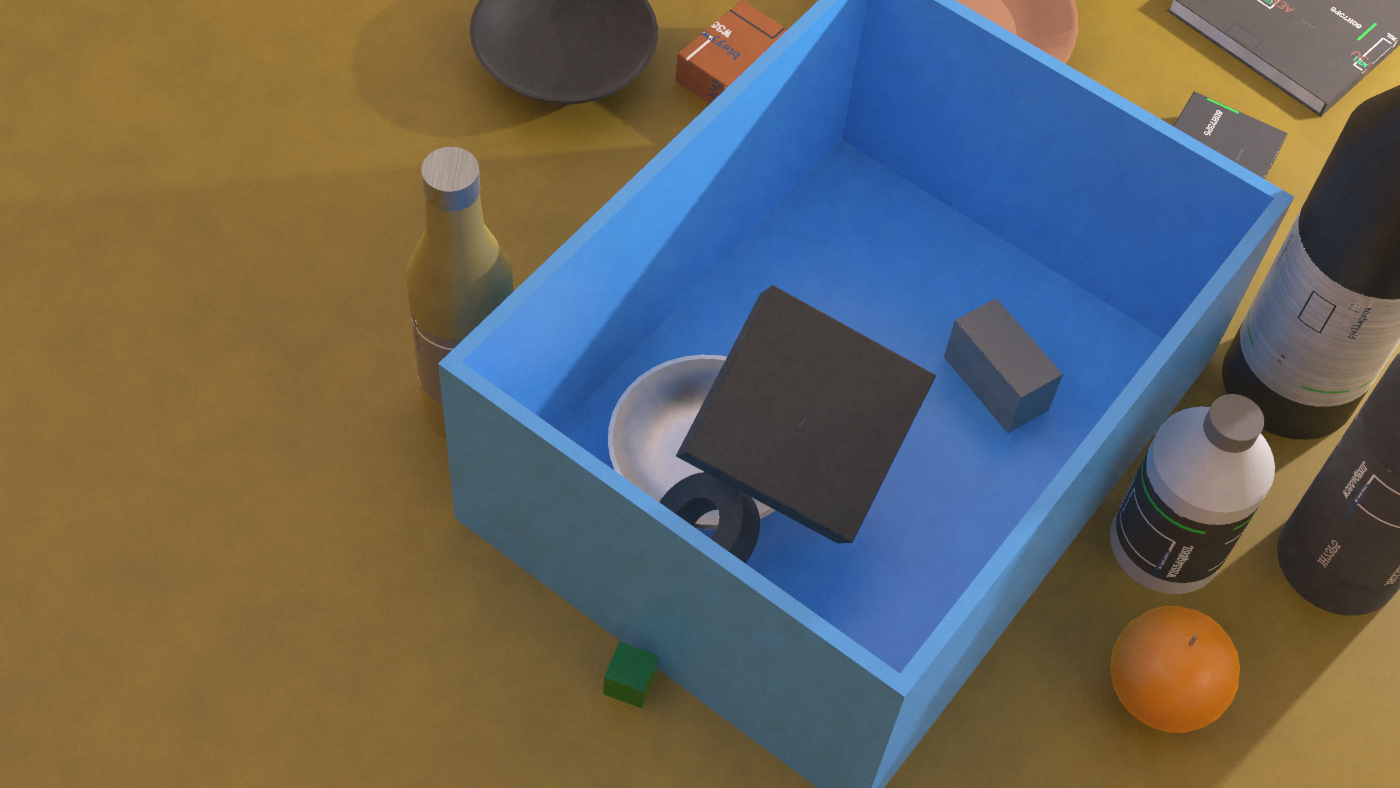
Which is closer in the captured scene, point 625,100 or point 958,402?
point 958,402

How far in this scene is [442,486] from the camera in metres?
1.16

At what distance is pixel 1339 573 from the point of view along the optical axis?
111.5 cm

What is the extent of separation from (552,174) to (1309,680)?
1.916 feet

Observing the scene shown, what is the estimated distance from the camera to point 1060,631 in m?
1.13

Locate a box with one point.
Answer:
[806,415]

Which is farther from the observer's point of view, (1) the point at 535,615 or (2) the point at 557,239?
(2) the point at 557,239

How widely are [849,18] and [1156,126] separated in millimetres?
206

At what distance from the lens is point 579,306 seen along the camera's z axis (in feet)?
3.61

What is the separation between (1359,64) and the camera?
137.3cm

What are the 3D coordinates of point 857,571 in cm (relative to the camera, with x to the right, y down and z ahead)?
(9.4, 10.6, 114.4)

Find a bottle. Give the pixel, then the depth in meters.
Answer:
(1193,495), 1.065 meters

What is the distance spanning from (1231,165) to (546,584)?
470 millimetres

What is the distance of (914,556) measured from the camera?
1.15 metres

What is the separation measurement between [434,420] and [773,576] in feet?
0.75

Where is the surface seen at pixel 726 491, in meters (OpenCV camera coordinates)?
(0.015, 0.056, 1.088)

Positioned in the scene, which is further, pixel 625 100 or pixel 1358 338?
pixel 625 100

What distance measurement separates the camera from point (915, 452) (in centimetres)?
119.1

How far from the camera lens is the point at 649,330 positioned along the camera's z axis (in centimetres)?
122.0
